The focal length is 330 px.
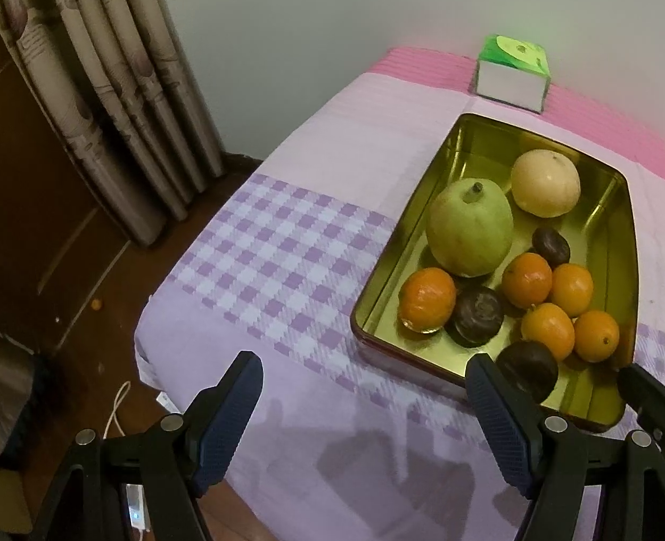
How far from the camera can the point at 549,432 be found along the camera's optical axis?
62mm

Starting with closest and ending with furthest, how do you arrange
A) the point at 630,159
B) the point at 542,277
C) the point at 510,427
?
the point at 510,427 < the point at 542,277 < the point at 630,159

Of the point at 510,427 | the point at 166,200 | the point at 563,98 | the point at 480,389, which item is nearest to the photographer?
the point at 510,427

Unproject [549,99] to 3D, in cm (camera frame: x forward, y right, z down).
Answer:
(35.0, 30.9, -25.0)

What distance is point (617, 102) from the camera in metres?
0.32

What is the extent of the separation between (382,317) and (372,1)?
539 millimetres

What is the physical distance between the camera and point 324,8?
0.47 metres

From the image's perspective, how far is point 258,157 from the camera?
1.00 m

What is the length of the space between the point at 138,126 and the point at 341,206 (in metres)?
0.81

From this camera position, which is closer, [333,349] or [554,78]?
[333,349]

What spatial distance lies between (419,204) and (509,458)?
0.659ft

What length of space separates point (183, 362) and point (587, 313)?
293 mm

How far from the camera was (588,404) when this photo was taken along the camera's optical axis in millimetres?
161

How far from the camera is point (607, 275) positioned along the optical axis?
0.20 meters

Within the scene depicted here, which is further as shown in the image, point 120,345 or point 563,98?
point 120,345

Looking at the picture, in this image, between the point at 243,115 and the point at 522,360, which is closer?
the point at 522,360

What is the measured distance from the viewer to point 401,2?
1.326 ft

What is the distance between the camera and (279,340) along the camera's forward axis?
0.743 feet

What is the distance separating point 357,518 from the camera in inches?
6.16

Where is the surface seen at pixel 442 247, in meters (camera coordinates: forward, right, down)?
(0.203, 0.071, -0.015)

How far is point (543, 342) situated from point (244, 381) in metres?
0.17

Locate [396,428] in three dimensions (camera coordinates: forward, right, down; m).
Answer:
(0.184, 0.038, 0.098)

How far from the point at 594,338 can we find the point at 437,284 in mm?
112
